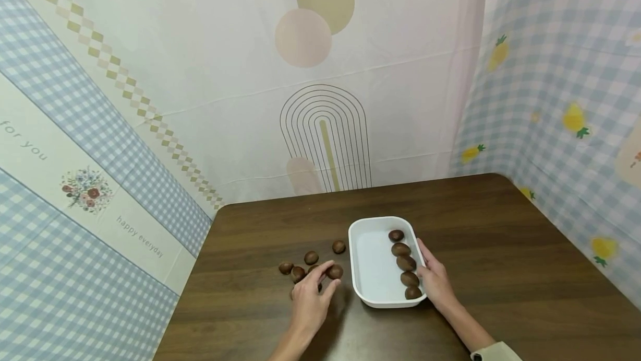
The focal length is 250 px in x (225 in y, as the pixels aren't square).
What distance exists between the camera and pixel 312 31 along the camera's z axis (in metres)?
0.53

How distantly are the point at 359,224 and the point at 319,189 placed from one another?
24.8 centimetres

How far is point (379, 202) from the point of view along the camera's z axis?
32.59 inches

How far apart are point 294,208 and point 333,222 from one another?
0.16 metres

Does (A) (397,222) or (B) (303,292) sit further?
(A) (397,222)

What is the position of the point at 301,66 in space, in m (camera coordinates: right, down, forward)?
(-0.045, -0.297, 0.586)

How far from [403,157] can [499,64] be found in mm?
340

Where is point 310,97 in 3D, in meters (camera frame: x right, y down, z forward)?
(-0.028, -0.240, 0.653)

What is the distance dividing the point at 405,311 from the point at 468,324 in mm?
131

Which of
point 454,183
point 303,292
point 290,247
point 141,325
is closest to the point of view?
point 303,292

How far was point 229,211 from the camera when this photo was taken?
90.0cm

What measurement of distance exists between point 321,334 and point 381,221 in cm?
33.1

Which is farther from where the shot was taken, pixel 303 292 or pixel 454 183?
pixel 454 183

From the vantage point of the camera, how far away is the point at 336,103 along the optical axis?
66.5 cm

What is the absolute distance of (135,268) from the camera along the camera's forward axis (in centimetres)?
54.2

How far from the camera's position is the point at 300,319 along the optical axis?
0.46 meters

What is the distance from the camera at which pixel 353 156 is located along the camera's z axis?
0.79 m

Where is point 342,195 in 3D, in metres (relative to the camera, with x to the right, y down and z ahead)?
(0.078, 0.060, 0.879)

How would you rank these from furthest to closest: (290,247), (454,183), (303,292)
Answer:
1. (454,183)
2. (290,247)
3. (303,292)

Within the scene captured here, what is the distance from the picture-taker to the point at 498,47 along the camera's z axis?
56.9cm

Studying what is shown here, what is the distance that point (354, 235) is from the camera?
696 mm

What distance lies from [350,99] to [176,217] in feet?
1.96
